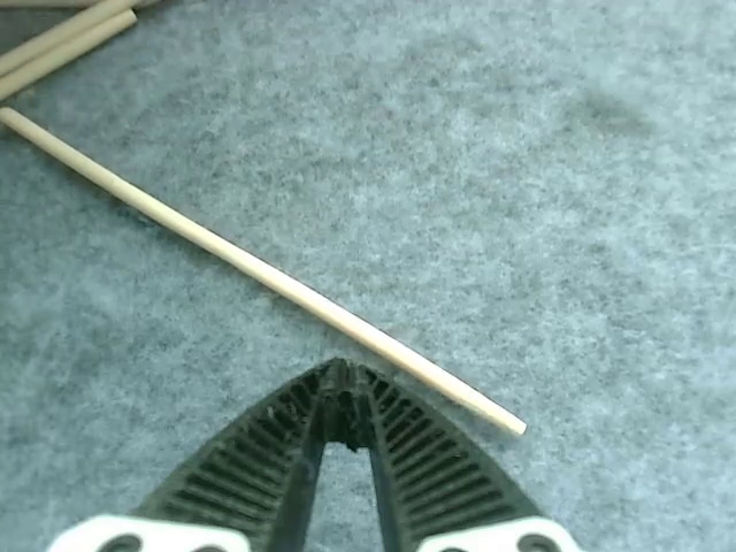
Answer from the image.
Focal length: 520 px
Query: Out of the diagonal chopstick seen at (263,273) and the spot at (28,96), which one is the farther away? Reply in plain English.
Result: As for the diagonal chopstick seen at (263,273) and the spot at (28,96), the farther away is the spot at (28,96).
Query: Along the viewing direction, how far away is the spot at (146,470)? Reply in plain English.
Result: Along the camera's viewing axis, the spot at (146,470) is 14.4 centimetres out.
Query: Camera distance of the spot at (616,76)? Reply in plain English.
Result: In camera coordinates, the spot at (616,76) has a depth of 17.0 centimetres.
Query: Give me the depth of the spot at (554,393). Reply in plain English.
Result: Looking through the camera, the spot at (554,393) is about 14.5 centimetres away.
